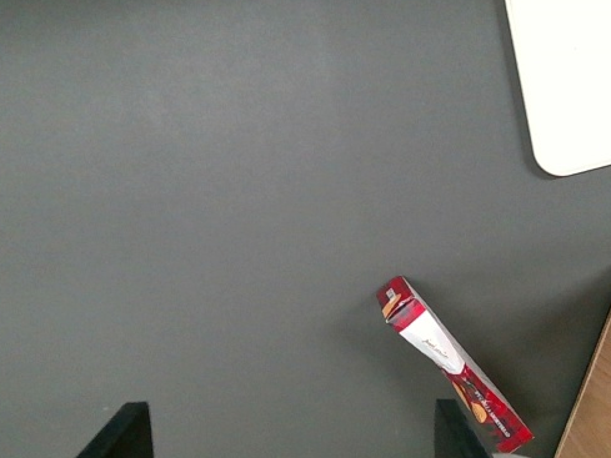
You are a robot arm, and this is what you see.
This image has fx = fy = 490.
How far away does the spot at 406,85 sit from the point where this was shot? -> Somewhere near 55.8 cm.
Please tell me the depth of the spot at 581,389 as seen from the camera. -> 59.1 cm, roughly.
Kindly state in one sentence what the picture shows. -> The picture shows a slender red and white package lying on a grey surface near the dark fingers of a gripper.
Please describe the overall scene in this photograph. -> A plain grey surface fills most of the view, with a long, narrow package lying towards the lower right. Part of a white object with a rounded corner is visible at the upper right, and a brown, wood-like object enters at the lower right edge. Two dark gripper fingers appear along the bottom of the picture.
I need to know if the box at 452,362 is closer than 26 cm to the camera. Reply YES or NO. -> NO.
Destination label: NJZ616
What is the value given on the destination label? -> NJZ616
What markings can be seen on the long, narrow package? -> It has a white panel with script lettering on a red background, along with pictures of round, golden-brown items.
